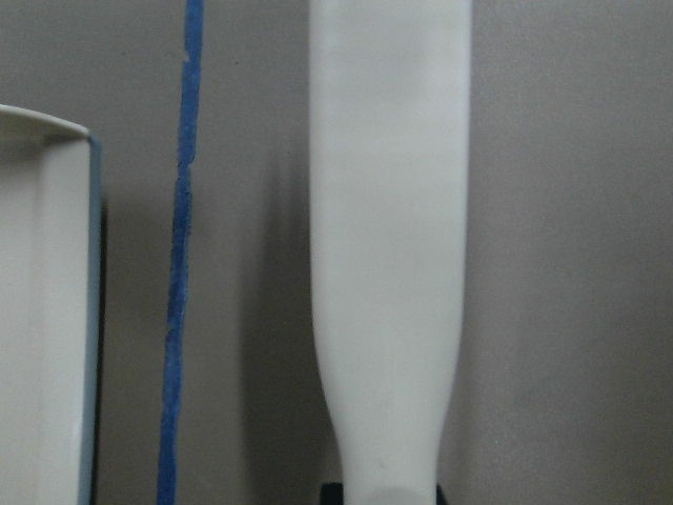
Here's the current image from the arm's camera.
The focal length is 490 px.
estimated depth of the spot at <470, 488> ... 24.7 centimeters
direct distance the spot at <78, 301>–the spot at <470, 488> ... 22.0 centimeters
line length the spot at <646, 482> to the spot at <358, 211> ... 23.1 centimeters
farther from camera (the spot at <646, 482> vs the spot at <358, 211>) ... the spot at <646, 482>
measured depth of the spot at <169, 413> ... 25.6 centimeters
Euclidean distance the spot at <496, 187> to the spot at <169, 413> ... 20.8 centimeters
